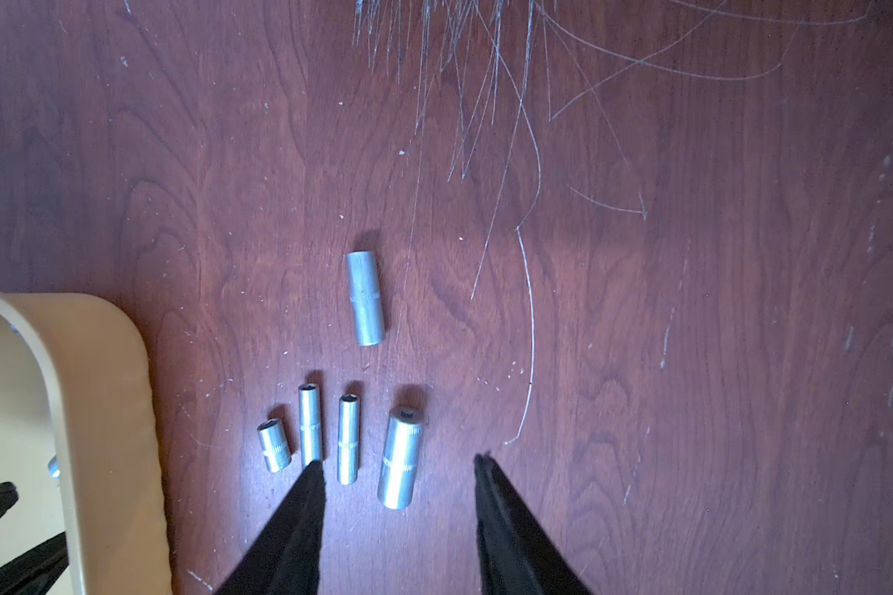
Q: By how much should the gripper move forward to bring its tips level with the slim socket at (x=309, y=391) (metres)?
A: About 0.086 metres.
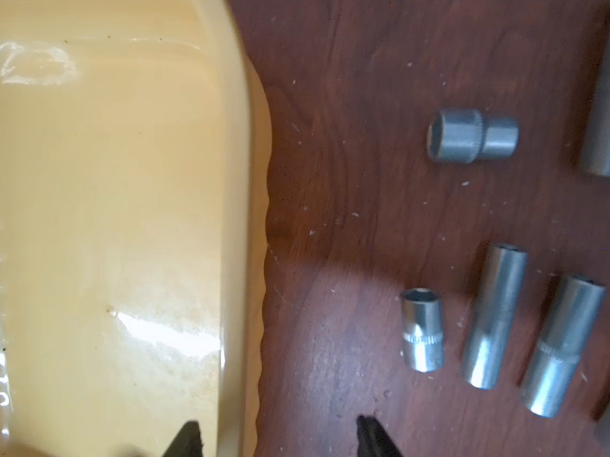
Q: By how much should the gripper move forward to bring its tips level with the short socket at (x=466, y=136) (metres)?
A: About 0.047 metres.
